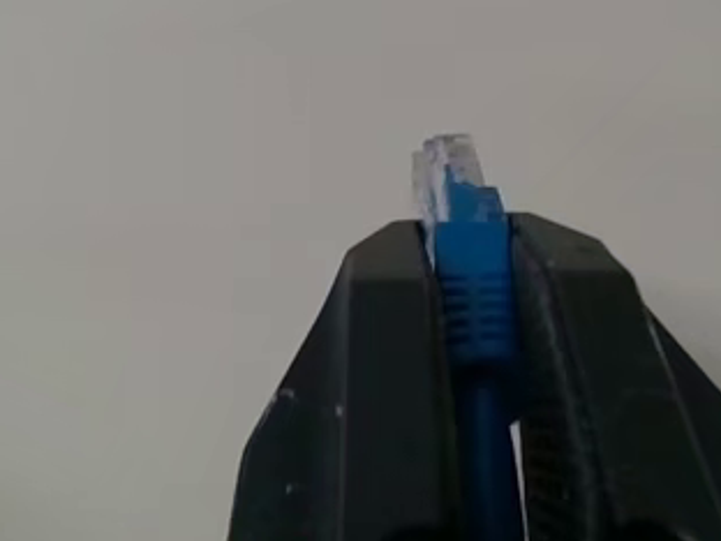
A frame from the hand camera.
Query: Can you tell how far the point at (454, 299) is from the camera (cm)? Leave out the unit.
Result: 8.4
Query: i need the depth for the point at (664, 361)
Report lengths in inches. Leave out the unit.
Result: 2.7
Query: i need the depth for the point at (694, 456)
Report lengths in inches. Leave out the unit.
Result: 2.5
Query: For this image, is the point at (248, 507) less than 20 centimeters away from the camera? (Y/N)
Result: Y
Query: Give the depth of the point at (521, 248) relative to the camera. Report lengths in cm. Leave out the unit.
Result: 8.4
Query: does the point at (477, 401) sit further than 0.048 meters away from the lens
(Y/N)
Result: Y
